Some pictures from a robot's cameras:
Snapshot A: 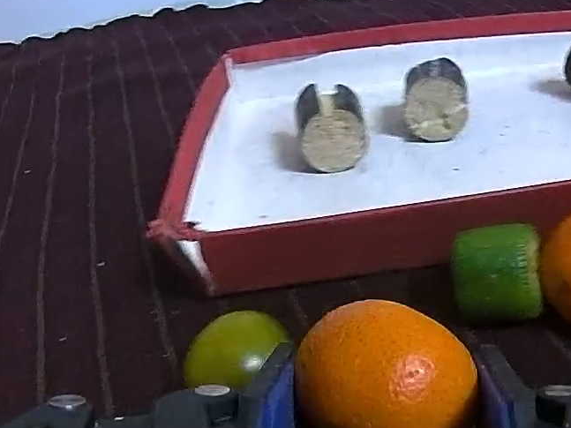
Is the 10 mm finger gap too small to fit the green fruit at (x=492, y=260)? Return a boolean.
True
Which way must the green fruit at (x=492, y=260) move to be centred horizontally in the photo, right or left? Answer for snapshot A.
Left
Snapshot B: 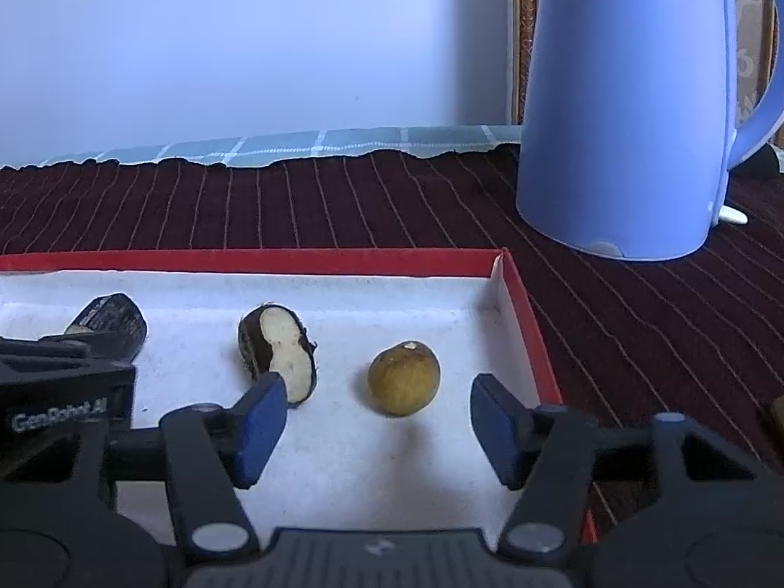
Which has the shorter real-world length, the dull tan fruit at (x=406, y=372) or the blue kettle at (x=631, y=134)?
The dull tan fruit
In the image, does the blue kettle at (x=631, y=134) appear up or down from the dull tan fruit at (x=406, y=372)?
Up
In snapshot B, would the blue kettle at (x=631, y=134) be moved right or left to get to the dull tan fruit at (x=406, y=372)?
Left
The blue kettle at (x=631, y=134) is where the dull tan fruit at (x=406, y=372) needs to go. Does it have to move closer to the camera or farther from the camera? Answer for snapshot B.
Farther
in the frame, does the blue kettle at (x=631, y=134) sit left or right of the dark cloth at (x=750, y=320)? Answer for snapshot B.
Left
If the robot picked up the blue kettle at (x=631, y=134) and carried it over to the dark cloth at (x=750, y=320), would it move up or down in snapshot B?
Down
